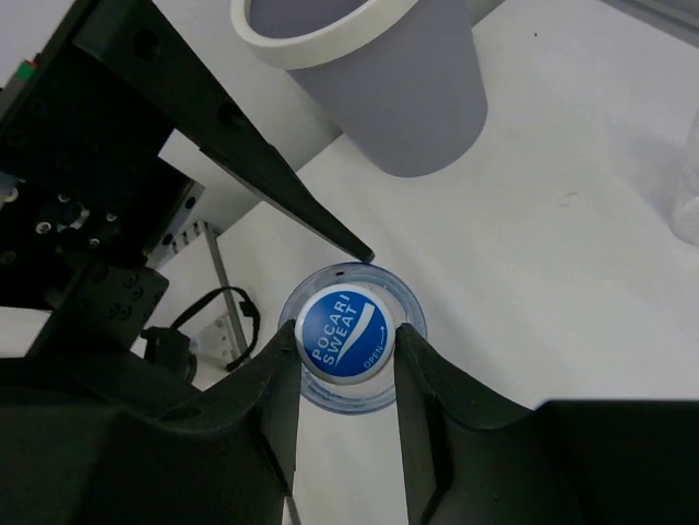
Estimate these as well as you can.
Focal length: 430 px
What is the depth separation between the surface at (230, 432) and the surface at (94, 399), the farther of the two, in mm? 88 mm
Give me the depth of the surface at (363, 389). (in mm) 163 mm
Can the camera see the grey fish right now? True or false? false
